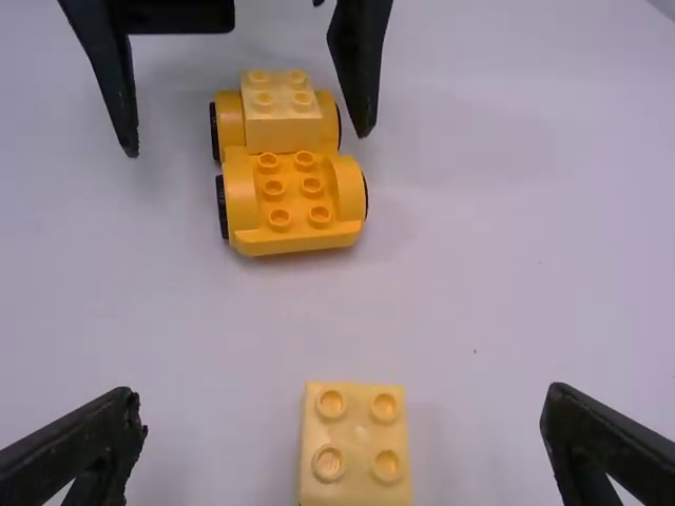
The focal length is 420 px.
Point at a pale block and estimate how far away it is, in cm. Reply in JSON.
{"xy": [283, 125], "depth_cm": 17.4}
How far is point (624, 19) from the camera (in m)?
0.403
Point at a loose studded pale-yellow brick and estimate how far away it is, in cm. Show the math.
Location: (358, 448)
Endpoints: (301, 443), (407, 443)
Apparent size = 407 − 301 = 106 px
Real size ≈ 3.2 cm
Depth = focal length × real size / apparent size = 420 × 3.2 / 106 = 12.7 cm
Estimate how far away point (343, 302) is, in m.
0.173
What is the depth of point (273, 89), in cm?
18.2
